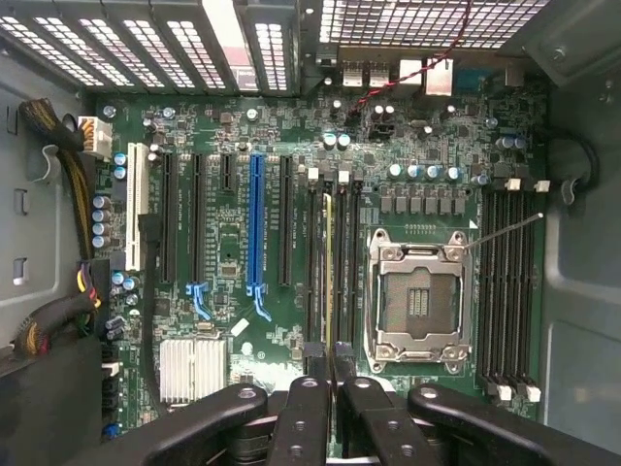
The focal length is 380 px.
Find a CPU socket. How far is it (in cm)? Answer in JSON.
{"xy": [419, 283], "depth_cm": 27.2}
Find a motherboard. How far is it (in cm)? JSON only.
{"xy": [248, 175], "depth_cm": 27.1}
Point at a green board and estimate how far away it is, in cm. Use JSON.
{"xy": [289, 126], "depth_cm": 27.1}
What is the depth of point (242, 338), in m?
0.273
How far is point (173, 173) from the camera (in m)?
0.266
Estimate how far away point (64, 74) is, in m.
0.235
